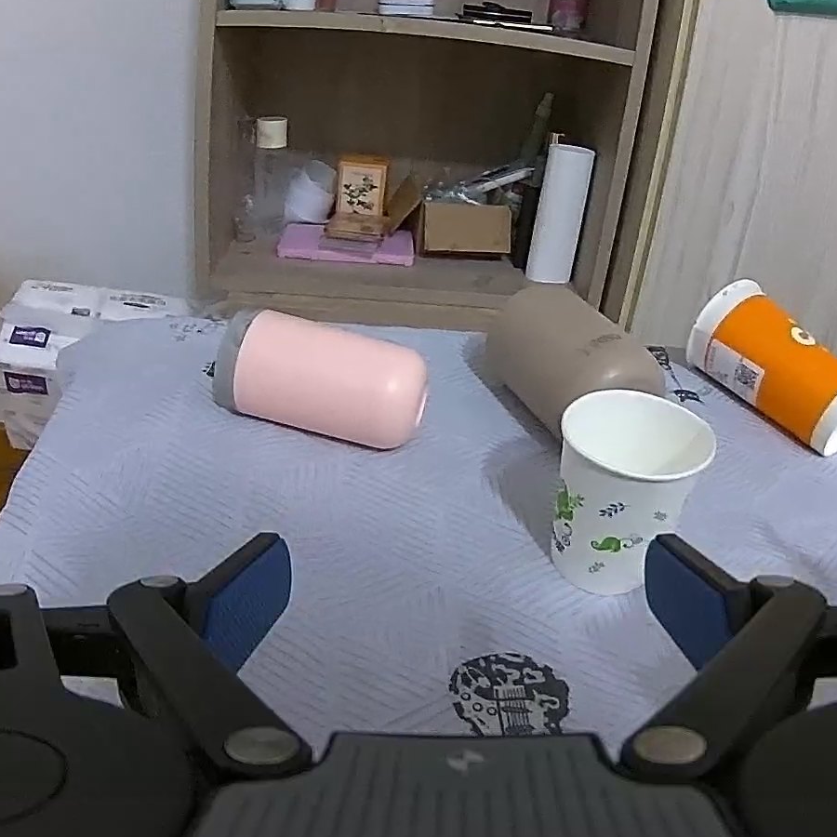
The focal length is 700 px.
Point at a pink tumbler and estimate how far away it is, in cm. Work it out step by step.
Position in the image: (284, 368)
Opposite edges: (220, 352), (424, 405)
Size in the image = sqrt((424 - 220)^2 + (405 - 352)^2) = 211 px
True size: about 11.8 cm
Depth = focal length * true size / size in the image = 700 * 11.8 / 211 = 39.1 cm
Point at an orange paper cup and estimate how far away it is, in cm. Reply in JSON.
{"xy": [749, 343], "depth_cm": 48.0}
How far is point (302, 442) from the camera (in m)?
0.391
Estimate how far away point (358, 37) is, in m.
0.899
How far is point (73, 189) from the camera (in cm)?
103.5
